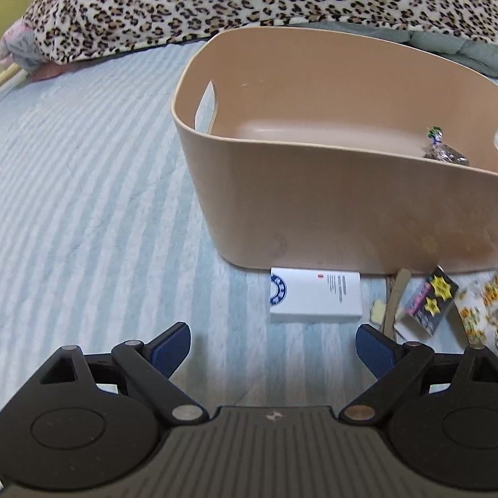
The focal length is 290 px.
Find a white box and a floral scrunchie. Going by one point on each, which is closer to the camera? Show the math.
White box: pixel (315, 295), depth ≈ 18.1 cm
Floral scrunchie: pixel (496, 309), depth ≈ 15.7 cm
Comparison: 15.7 < 18.1
Closer: floral scrunchie
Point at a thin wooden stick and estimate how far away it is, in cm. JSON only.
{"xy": [396, 298], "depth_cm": 18.5}
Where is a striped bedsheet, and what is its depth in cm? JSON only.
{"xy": [76, 196], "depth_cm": 23.6}
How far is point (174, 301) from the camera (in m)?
0.188
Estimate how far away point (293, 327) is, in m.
0.184
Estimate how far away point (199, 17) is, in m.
0.428
